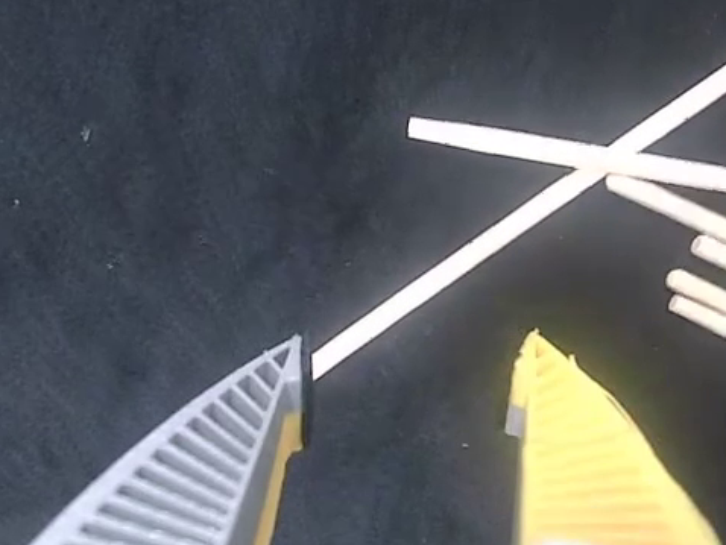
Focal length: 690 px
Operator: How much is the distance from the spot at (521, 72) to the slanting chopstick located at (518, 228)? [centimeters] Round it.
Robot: 4 centimeters
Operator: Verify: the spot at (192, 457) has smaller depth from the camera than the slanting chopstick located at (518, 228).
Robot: yes
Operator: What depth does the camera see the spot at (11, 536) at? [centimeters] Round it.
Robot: 20 centimeters
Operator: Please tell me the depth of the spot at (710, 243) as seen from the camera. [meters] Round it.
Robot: 0.18 meters
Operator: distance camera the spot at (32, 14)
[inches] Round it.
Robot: 7 inches
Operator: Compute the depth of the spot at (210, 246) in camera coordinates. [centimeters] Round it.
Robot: 19 centimeters
